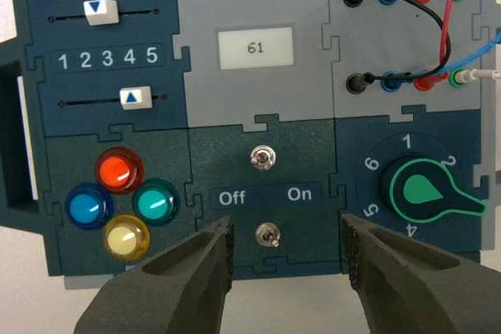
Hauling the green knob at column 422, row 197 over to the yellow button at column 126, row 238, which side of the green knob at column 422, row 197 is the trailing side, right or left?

right

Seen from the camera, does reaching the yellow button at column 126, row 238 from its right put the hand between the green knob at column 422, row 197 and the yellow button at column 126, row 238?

yes

